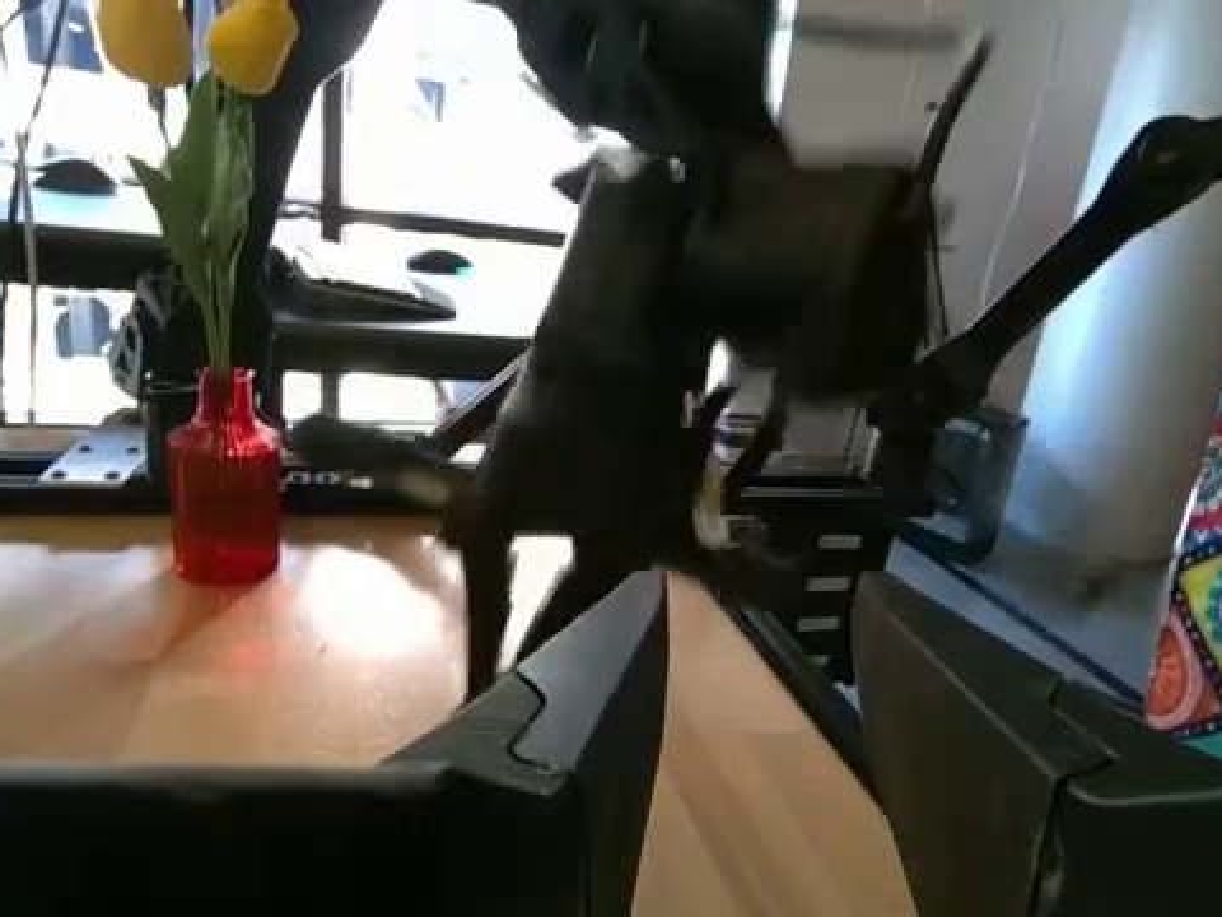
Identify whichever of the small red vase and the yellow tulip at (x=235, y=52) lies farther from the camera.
The small red vase

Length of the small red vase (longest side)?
4.9 inches

